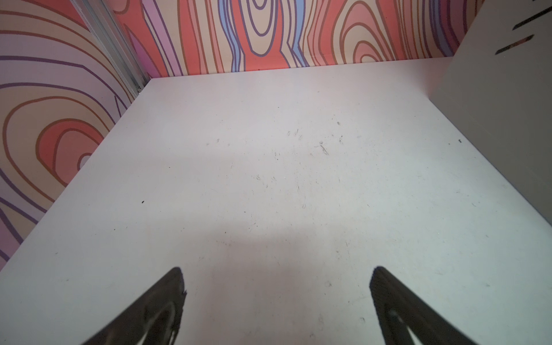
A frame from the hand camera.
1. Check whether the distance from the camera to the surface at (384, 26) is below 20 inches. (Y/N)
Y.
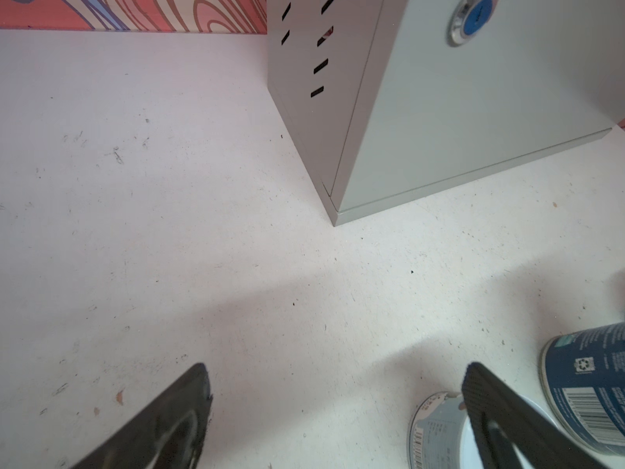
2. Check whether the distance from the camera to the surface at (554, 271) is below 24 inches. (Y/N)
Y.
